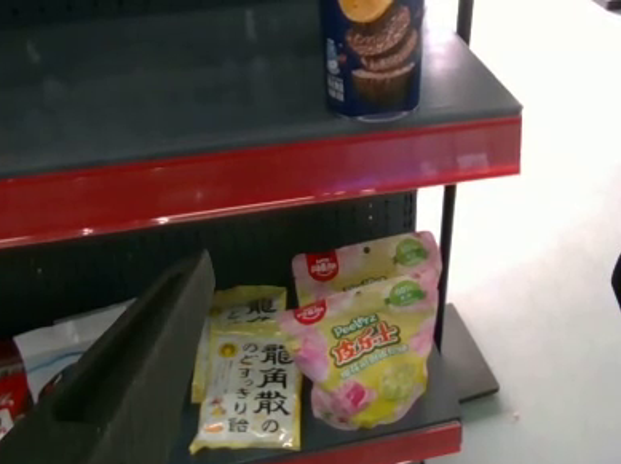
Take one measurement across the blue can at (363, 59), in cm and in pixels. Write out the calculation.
Real size ≈ 6.3 cm
Edges: (324, 59), (420, 59)
Size in pixels = 420 - 324 = 96 px
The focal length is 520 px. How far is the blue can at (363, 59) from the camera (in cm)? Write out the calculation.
Depth = focal length * real size / size in pixels = 520 * 6.3 / 96 = 34.1 cm
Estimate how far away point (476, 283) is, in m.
1.651
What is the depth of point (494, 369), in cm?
142.7
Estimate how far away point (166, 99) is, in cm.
38.7
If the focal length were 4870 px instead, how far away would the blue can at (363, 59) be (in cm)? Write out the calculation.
Depth = focal length * real size / size in pixels = 4870 * 6.3 / 96 = 319.6 cm
